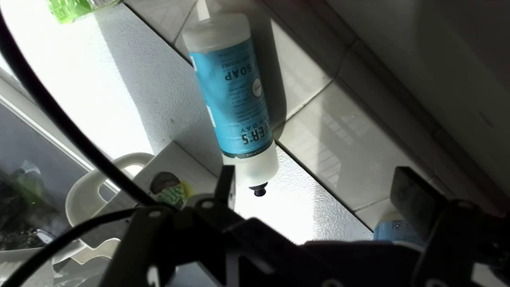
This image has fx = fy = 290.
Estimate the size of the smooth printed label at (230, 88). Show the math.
Real span: about 11.2 cm
Opposite edges: (221, 50), (247, 157)
Span in pixels = sqrt((247 - 221)^2 + (157 - 50)^2) = 110 px
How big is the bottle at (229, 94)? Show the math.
Real span: about 18.2 cm
Opposite edges: (213, 16), (250, 188)
Span in pixels = sqrt((250 - 213)^2 + (188 - 16)^2) = 176 px
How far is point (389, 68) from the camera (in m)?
0.34
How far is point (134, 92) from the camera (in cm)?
40.8
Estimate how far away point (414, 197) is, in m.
0.14
